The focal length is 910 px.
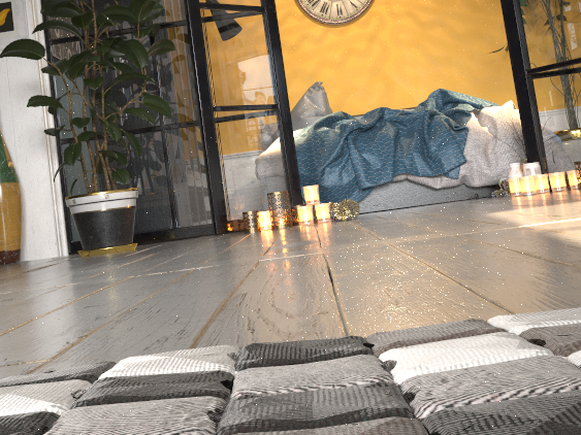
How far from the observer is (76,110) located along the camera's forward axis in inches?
201

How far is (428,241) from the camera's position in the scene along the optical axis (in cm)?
214

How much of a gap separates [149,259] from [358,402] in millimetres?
2733

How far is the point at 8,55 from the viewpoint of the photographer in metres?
4.22

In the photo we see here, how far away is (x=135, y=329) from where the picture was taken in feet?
3.77

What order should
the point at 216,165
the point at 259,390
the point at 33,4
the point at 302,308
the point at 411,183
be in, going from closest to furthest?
the point at 259,390 < the point at 302,308 < the point at 216,165 < the point at 33,4 < the point at 411,183

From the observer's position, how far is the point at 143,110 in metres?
4.48

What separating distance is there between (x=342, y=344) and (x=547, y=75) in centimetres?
452

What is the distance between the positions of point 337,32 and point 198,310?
22.0 feet

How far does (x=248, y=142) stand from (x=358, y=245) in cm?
261

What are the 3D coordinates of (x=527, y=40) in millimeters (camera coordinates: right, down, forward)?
(1299, -968, 4994)

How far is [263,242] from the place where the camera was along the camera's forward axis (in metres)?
3.29

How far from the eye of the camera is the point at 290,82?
7736 mm

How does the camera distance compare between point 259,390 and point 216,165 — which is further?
point 216,165

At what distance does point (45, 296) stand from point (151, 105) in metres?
2.80

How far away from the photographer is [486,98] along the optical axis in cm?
771

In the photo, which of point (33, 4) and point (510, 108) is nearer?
point (33, 4)

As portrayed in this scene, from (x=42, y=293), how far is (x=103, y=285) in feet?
0.48

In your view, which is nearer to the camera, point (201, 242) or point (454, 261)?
point (454, 261)

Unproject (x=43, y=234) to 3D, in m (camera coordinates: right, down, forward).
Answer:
(-1.35, 0.09, 4.97)

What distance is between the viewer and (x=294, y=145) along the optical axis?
16.7 feet

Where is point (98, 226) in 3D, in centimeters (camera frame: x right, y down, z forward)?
(-91, 4, 434)

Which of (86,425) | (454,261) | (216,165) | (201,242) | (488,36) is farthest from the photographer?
(488,36)
